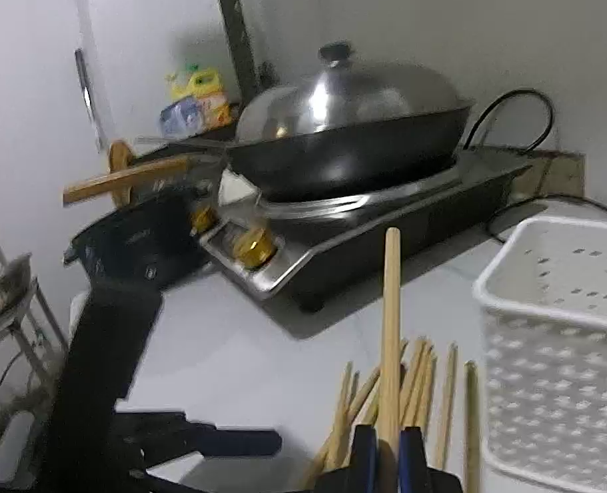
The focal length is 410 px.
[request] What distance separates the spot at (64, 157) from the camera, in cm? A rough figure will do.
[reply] 141
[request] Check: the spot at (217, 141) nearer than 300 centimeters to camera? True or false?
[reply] True.
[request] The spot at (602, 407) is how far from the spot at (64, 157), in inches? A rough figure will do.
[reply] 69
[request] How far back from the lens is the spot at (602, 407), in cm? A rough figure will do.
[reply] 13
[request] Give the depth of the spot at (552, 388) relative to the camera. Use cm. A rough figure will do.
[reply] 14
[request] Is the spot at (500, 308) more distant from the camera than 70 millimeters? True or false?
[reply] True.
